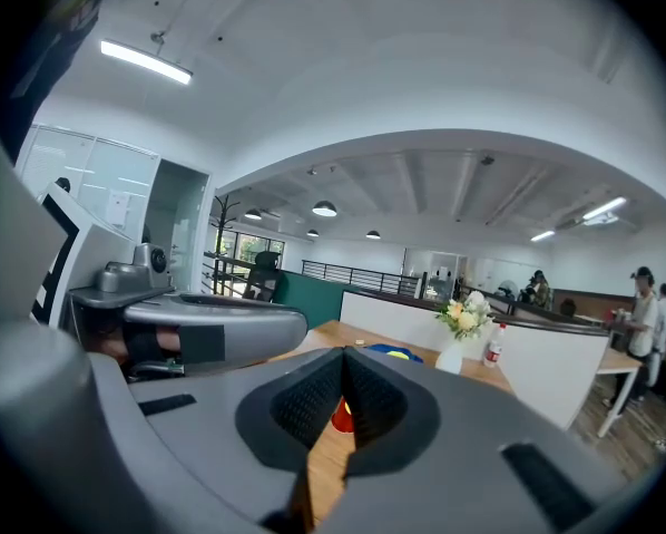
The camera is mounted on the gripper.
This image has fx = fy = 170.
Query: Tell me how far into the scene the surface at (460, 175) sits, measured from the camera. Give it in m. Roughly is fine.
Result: 2.80 metres.
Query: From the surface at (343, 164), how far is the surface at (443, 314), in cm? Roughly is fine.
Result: 381 centimetres.
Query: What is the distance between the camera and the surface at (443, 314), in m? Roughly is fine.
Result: 0.55 metres.
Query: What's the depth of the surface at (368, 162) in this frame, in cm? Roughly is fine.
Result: 323 centimetres.
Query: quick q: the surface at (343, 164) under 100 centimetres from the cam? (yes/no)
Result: No.
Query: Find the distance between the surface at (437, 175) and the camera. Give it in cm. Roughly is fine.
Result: 309 centimetres.
